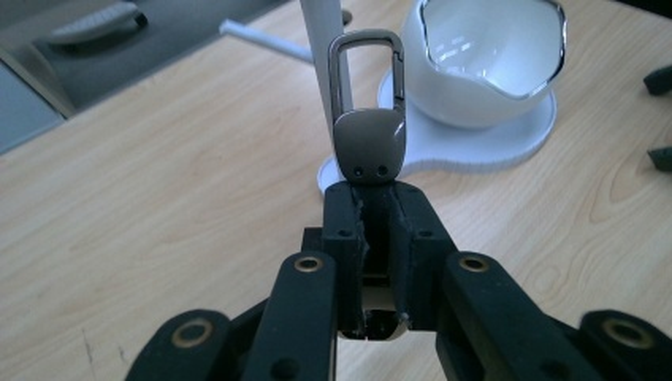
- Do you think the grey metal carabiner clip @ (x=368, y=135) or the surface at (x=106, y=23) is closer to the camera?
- the grey metal carabiner clip @ (x=368, y=135)
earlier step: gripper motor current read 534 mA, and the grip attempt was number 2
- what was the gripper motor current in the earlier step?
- it was 534 mA
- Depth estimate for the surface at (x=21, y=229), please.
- ~32.4 cm
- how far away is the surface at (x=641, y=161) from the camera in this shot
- ~29.1 cm
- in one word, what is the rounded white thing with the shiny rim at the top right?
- cup
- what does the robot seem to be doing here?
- it's holding a metal clip up near a white stand on the table.
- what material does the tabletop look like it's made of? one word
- wood
